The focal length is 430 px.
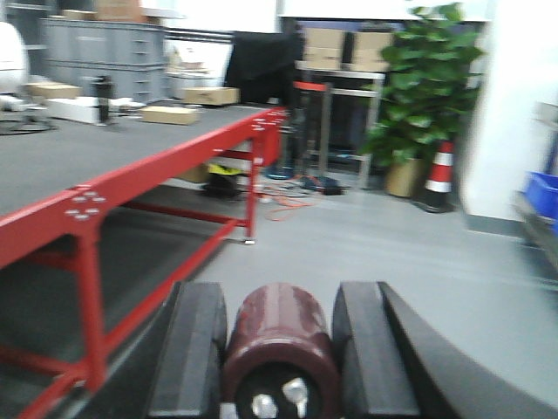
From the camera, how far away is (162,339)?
0.294 ft

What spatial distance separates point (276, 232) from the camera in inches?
113.96

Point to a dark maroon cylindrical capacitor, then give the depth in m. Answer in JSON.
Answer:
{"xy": [281, 327], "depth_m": 0.097}

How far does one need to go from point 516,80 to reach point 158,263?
257.1cm

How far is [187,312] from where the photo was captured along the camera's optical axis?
0.322 feet

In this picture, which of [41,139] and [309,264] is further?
[309,264]

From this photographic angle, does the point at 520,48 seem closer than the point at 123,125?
No

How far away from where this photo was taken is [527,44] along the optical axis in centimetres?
283.5

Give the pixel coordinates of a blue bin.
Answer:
[542,193]

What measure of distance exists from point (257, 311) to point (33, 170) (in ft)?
3.899

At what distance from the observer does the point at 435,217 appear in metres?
3.246

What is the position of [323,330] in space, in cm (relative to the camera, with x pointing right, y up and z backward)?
(1.1, -3.3, -10.4)

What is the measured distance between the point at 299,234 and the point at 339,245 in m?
0.298

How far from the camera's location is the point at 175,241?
262.4 centimetres

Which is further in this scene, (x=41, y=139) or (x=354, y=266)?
(x=354, y=266)

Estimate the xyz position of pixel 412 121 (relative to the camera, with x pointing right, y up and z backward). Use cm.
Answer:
(107.7, 58.4, -344.5)

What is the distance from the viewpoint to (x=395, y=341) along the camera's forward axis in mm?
90

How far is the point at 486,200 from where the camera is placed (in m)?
3.139

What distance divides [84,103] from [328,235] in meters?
1.723
